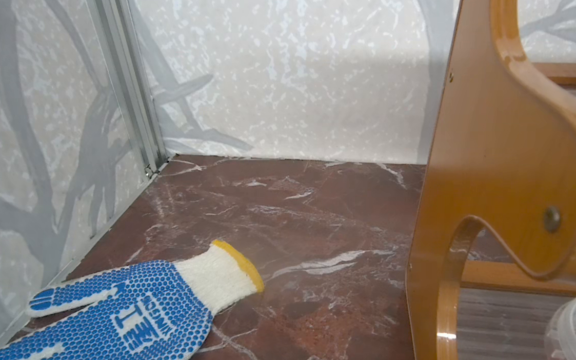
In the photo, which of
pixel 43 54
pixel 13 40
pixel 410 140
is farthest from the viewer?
pixel 410 140

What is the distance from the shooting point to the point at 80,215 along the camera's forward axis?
1.329 ft

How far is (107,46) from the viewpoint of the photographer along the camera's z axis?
44.4cm

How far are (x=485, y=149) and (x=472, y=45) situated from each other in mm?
53

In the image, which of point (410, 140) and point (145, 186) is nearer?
point (145, 186)

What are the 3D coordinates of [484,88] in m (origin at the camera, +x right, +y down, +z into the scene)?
(0.077, -0.033, 0.137)

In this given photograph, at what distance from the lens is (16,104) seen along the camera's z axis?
33.9cm

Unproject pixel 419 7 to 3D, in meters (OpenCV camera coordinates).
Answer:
(0.148, -0.177, 0.404)

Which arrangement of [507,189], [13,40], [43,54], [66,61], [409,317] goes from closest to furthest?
[507,189] < [409,317] < [13,40] < [43,54] < [66,61]

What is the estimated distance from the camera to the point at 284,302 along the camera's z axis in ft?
0.859

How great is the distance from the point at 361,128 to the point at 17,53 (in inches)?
14.63

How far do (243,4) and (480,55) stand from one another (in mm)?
344

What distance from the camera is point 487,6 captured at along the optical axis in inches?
5.67

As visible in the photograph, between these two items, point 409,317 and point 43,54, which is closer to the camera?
point 409,317

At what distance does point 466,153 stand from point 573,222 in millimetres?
75

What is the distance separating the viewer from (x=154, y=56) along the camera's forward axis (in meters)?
0.472

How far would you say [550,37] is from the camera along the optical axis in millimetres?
394

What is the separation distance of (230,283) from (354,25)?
312 mm

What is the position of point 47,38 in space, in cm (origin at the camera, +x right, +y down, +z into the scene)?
(-23.7, -12.8, 37.3)

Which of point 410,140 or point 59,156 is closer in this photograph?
point 59,156

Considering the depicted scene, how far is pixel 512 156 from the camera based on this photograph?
10.7cm

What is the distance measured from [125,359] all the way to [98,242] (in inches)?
5.84

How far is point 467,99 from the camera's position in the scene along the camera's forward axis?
15.6 centimetres
